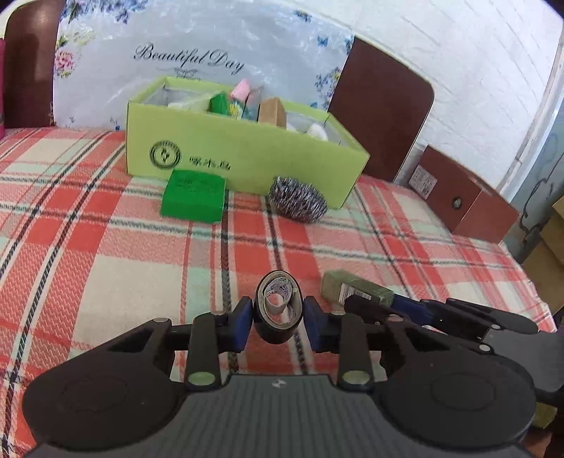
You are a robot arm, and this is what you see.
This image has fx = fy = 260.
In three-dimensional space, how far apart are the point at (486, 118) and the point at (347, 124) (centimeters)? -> about 43.3 cm
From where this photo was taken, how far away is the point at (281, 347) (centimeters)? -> about 17.7 cm
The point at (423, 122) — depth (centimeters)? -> about 43.8 cm
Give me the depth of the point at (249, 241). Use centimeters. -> about 24.8 cm
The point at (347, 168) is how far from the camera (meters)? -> about 0.297 m
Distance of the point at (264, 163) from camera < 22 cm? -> no
